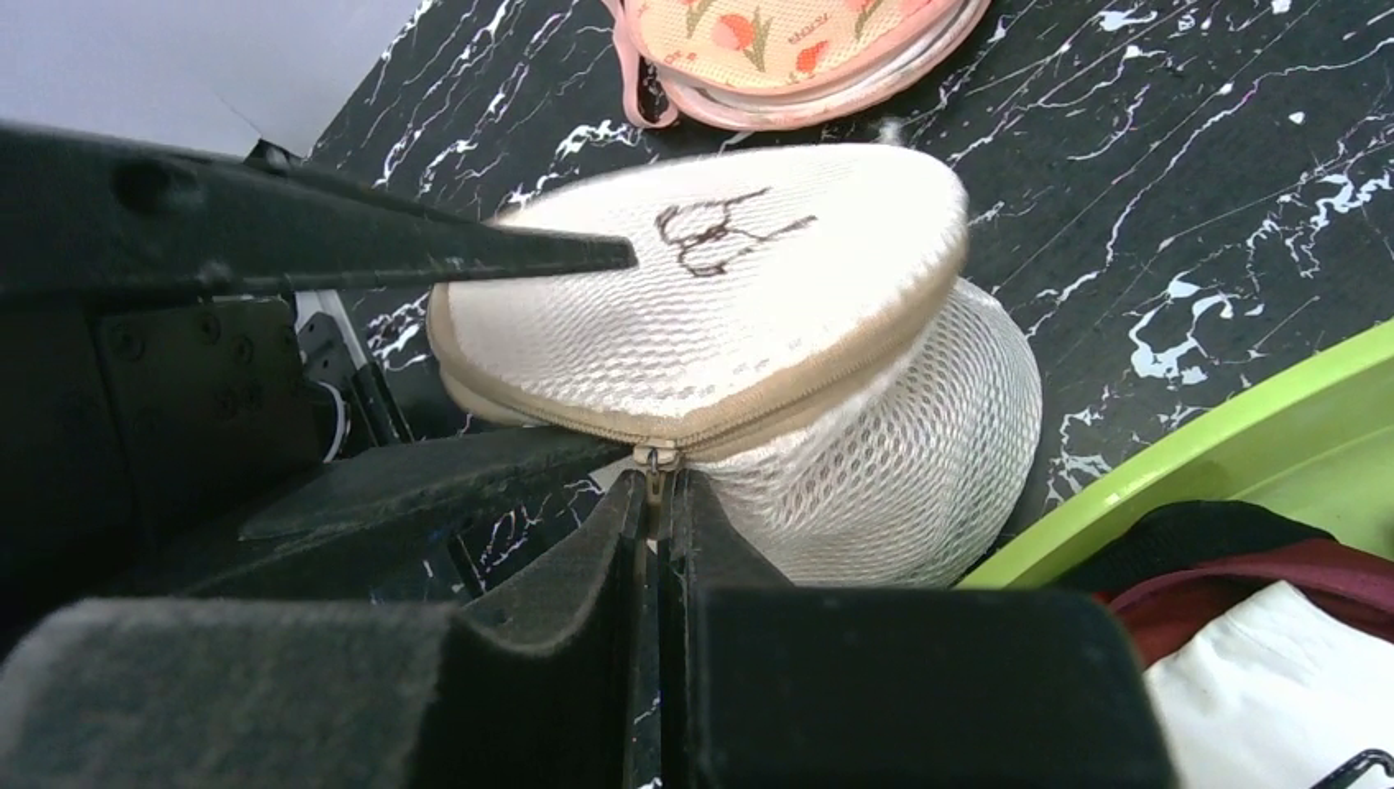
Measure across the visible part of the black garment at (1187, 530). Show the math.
Real span ≈ 1.8 cm
Opposite edges: (1180, 503), (1195, 562)
Span in pixels = sqrt((1195 - 1180)^2 + (562 - 503)^2) = 61 px
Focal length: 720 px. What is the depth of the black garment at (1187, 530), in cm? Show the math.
Depth = focal length * real span / span in pixels = 720 * 1.8 / 61 = 21.2 cm
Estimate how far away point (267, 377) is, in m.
0.150
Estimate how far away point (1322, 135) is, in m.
0.254
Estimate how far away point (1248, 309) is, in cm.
25.4
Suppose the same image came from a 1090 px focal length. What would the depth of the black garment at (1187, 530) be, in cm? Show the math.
Depth = focal length * real span / span in pixels = 1090 * 1.8 / 61 = 32.2 cm
